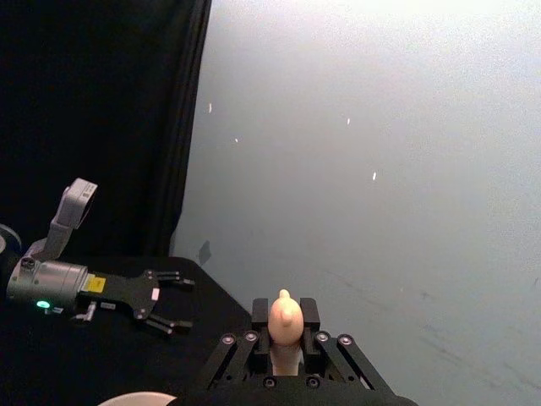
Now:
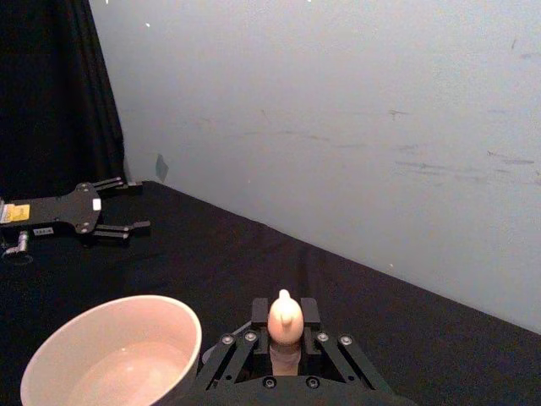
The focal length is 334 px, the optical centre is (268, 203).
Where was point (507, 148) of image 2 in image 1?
[523, 367]
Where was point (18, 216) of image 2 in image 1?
[94, 288]
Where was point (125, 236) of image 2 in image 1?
[169, 331]
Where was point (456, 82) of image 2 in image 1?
[484, 291]
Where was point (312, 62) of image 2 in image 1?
[364, 224]
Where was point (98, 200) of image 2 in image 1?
[157, 290]
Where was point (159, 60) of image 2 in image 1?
[236, 168]
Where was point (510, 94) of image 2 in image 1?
[530, 321]
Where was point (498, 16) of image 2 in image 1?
[525, 255]
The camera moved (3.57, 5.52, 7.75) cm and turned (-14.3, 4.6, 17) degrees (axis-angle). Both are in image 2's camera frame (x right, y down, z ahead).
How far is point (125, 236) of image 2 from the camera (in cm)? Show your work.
In image 1: (169, 331)
Lens distortion: small
Without the rotation = (169, 331) rotated by (14.3, -4.6, -17) degrees = (176, 270)
Parallax in x = 176 - 125 = 51 px
Pixels from centre = 176 - 268 = -92 px
Depth = (focal length * move right - pixels from centre * move ahead) / parallax = (334 * 3.57 - (-92) * 7.75) / 51 = (1192.38 - (-713)) / 51 = 1905.38 / 51 = 37.4 cm
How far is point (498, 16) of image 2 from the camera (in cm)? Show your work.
In image 1: (525, 255)
Lens distortion: small
Without the rotation = (525, 255) rotated by (14.3, -4.6, -17) degrees = (481, 101)
Parallax in y = 101 - 16 = 85 px
Pixels from centre = 101 - 203 = -102 px
Depth = (focal length * move down - pixels from centre * move ahead) / parallax = (334 * 5.52 - (-102) * 7.75) / 85 = (1843.68 - (-790.5)) / 85 = 2634.18 / 85 = 31.0 cm
